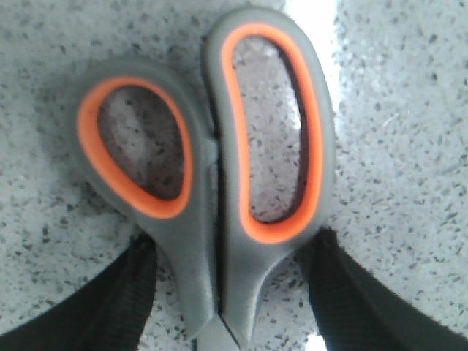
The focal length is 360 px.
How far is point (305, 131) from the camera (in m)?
0.116
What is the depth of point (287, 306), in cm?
13.2
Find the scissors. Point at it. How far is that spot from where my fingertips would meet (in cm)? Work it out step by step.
Where the fingertips would meet: pixel (233, 263), depth ≈ 11.6 cm
Scissors: pixel (221, 267), depth ≈ 11.8 cm
Ahead = object depth - fingertip depth = 11.8 - 11.6 = 0.2 cm
Right of the fingertips ≈ -0.4 cm
Down from the fingertips ≈ 0.2 cm
Straight-line distance = sqrt(ahead^2 + right^2 + down^2) = sqrt(0.2^2 + (-0.4)^2 + 0.2^2) = 0.5 cm
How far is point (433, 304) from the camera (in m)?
0.131
